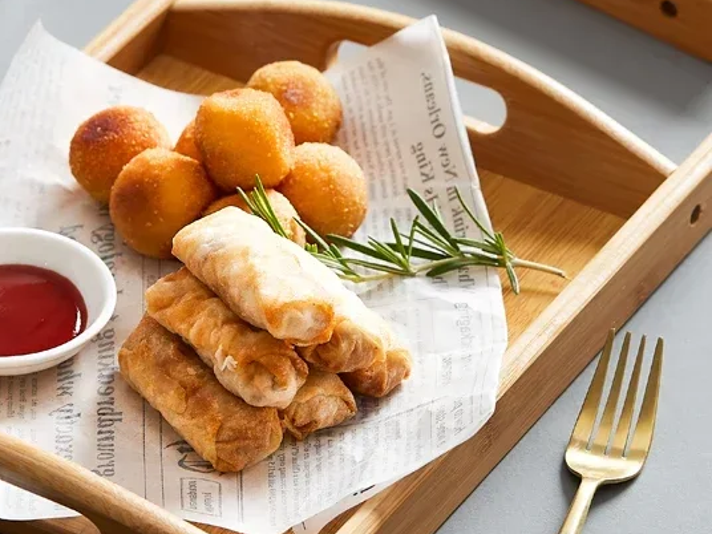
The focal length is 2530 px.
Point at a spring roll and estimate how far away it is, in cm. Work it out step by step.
Position in the image: (261, 275)
Endpoints: (185, 226), (334, 326)
Span in pixels = sqrt((334 - 185)^2 + (326 - 226)^2) = 179 px
True span ≈ 6.0 cm
Depth = focal length * true span / span in pixels = 2530 * 6.0 / 179 = 84.8 cm
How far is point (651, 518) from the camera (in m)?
0.862
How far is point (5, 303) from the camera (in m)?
0.900
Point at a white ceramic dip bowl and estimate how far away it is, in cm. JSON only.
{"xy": [3, 255], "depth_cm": 91.6}
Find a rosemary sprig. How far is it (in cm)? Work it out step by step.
Position in the image: (404, 247)
Endpoints: (250, 210), (566, 274)
Span in pixels = sqrt((566 - 250)^2 + (274 - 210)^2) = 322 px
True span ≈ 11.6 cm
Depth = focal length * true span / span in pixels = 2530 * 11.6 / 322 = 91.1 cm
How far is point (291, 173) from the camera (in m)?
0.930
